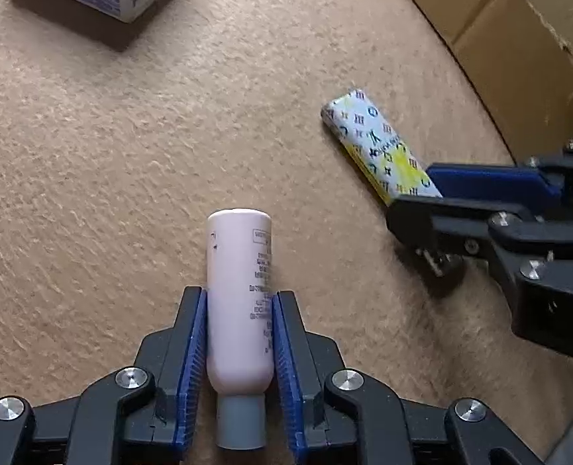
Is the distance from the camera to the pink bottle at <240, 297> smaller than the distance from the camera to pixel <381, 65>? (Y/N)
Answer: Y
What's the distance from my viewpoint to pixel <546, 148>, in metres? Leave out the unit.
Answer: 0.181
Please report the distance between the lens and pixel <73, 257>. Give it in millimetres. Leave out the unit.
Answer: 118
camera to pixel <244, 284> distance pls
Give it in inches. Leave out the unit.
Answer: 4.6
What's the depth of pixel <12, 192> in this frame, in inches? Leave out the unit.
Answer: 4.5
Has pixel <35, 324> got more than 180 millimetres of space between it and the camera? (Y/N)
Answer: N
